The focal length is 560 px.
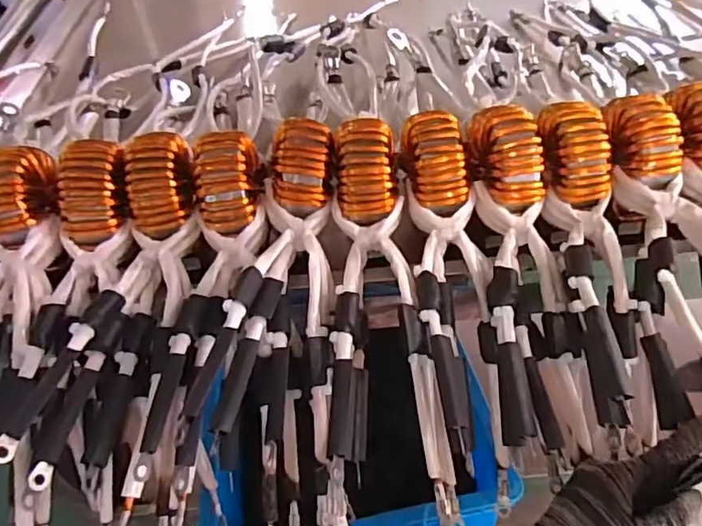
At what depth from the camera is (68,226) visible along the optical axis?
40.8 cm

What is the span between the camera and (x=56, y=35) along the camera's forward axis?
79.9cm

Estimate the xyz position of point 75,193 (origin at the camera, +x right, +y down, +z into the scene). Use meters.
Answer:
(-0.191, -0.048, 0.407)

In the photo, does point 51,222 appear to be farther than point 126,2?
No

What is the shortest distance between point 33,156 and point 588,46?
50.9 cm

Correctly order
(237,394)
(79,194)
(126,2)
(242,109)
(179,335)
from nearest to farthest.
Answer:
(237,394) → (179,335) → (79,194) → (242,109) → (126,2)

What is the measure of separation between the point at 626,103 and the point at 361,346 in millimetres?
263

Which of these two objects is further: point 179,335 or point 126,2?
point 126,2

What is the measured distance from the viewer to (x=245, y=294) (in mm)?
357

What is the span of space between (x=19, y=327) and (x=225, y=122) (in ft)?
0.823

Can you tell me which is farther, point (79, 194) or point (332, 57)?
point (332, 57)

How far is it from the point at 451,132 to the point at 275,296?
0.550 feet

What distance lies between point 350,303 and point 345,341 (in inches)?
1.03

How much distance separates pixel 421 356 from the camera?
14.29 inches

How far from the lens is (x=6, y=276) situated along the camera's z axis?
396 millimetres

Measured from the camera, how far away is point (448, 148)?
15.73 inches

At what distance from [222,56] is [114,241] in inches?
13.11

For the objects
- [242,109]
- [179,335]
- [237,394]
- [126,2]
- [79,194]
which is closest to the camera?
[237,394]

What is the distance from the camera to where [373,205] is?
41.4 cm

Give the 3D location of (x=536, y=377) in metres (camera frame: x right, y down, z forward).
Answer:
(0.123, 0.076, 0.364)

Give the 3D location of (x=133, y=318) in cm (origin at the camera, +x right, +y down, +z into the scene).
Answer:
(-14.7, 3.8, 39.1)

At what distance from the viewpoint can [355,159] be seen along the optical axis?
0.404m

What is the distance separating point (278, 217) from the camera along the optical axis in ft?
1.354
